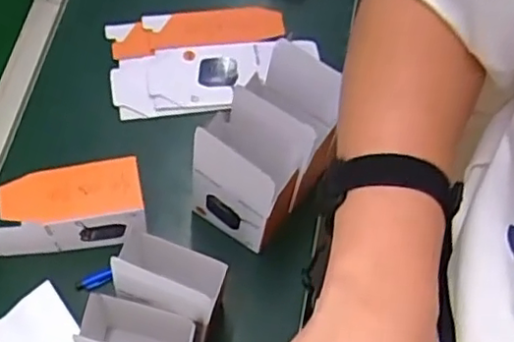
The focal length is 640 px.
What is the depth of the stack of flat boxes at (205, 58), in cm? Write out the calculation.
Opposite edges: (112, 55), (283, 38)
Real span ≈ 22.8 cm
Span in pixels = √((283 − 112)² + (55 − 38)²) = 172 px
Depth = focal length × real span ÷ span in pixels = 640 × 22.8 ÷ 172 = 84.8 cm
